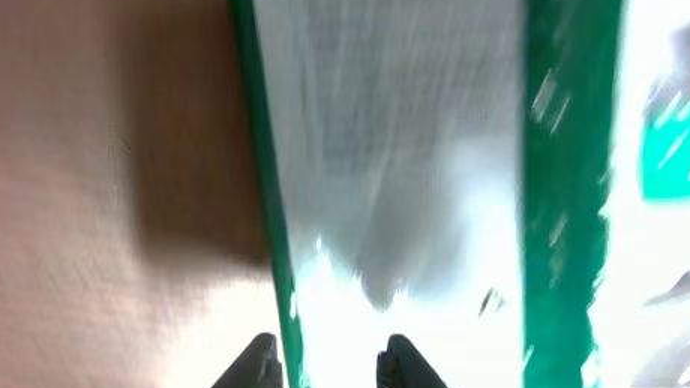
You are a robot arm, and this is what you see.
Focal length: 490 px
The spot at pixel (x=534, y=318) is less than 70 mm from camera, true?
No.
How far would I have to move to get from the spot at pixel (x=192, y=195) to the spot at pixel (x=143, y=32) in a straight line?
34 mm.
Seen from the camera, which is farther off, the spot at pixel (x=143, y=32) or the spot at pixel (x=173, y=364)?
The spot at pixel (x=173, y=364).
